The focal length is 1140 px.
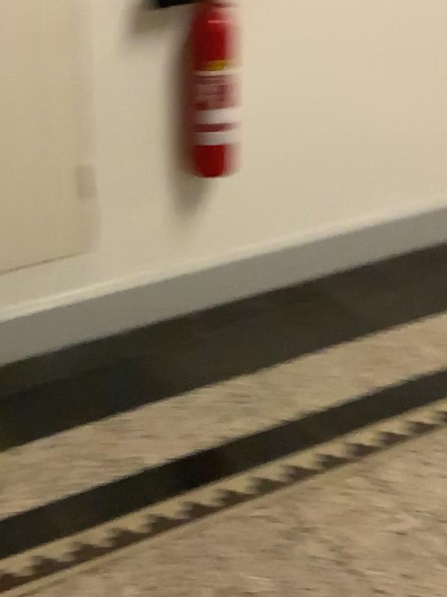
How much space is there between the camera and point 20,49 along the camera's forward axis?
2.36 metres

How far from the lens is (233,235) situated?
9.28 ft

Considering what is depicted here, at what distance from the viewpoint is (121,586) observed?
81.1 inches

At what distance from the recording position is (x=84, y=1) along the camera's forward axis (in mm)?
2374

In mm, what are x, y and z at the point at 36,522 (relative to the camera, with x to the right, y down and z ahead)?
(-358, 427, 2205)

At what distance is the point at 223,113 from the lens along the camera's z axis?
2657mm

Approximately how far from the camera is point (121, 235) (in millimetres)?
2675

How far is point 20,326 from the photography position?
264 centimetres

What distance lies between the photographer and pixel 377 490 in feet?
7.58

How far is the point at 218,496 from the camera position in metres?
2.29
